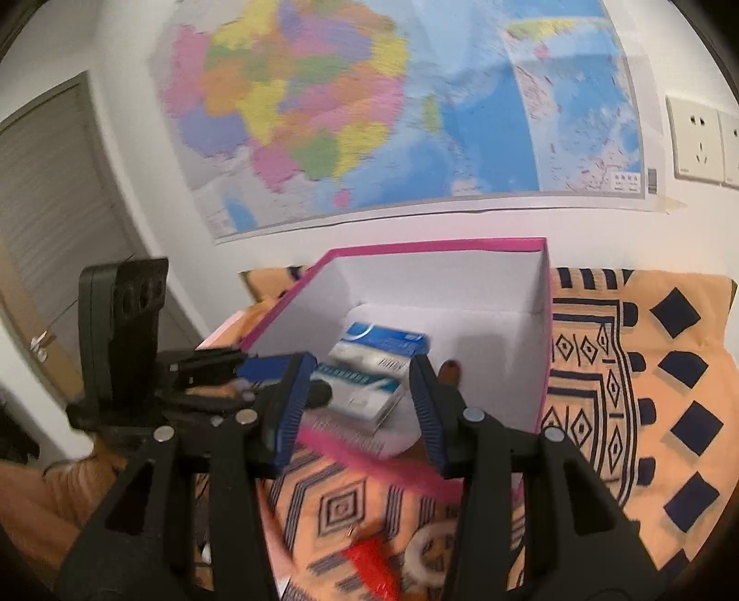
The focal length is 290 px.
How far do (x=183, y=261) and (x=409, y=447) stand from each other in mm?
1143

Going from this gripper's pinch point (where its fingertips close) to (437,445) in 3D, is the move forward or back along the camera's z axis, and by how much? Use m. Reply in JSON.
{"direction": "back", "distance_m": 0.060}

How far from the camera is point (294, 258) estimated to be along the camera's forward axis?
0.563 metres

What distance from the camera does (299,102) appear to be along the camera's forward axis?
0.338m

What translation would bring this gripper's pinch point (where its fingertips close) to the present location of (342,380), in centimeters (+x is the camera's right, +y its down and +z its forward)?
(-2.0, 6.5, 18.1)

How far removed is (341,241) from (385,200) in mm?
120

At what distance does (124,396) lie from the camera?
10.8cm

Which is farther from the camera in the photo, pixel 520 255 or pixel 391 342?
pixel 391 342

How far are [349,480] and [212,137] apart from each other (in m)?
0.643

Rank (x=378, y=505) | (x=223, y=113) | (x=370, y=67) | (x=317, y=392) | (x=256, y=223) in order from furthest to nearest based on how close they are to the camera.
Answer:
(x=256, y=223) > (x=223, y=113) > (x=370, y=67) > (x=378, y=505) > (x=317, y=392)

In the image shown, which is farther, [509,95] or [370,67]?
[370,67]

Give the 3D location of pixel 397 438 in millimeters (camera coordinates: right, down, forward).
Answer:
(37, 139, 240)

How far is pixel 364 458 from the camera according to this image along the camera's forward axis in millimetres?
161

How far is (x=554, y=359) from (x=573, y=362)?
0.023m

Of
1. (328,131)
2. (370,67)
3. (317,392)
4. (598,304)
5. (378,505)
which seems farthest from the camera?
(328,131)

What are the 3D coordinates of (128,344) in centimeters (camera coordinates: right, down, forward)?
(-13.0, 3.0, 11.9)

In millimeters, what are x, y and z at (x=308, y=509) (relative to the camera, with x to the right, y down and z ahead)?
(-48, 209, 210)

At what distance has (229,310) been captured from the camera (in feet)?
3.251

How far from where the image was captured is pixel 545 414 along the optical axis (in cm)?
20.6

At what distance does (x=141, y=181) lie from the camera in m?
0.879

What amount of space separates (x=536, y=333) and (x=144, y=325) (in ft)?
1.199

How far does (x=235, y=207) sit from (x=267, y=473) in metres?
0.624

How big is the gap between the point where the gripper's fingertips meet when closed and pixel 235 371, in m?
0.108

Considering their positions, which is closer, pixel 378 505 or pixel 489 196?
pixel 378 505

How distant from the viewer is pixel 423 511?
0.593ft

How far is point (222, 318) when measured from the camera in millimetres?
1118

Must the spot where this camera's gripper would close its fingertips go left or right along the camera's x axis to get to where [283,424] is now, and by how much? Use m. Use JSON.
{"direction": "left", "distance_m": 0.023}
